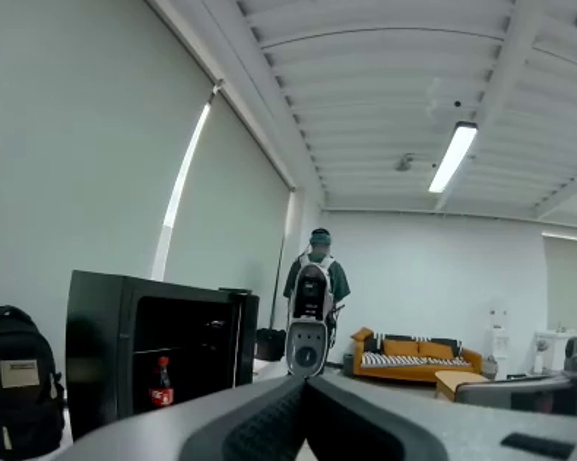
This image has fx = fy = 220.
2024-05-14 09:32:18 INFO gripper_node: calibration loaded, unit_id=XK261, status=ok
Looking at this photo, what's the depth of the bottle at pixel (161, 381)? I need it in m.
0.47
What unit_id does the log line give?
XK261
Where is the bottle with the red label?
It is inside the open black cabinet on the left.
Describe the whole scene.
This is a bright room with a white ceiling and walls and large pale blinds on the left. A dark box-like cabinet stands open near a backpack, and a person wearing something on their back stands further away. A sofa with cushions and a striped throw is against the far wall, and dark gripper fingers show at the bottom.
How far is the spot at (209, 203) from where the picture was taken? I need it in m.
1.60
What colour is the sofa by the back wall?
Orange-brown
